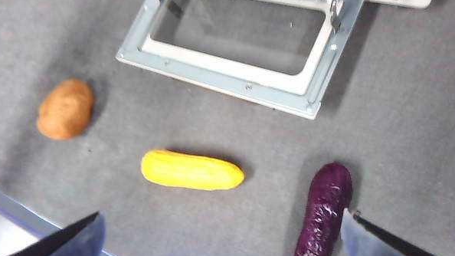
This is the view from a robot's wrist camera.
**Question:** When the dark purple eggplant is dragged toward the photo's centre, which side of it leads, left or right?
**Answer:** Left.

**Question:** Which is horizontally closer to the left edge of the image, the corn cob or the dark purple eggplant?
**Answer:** The corn cob.

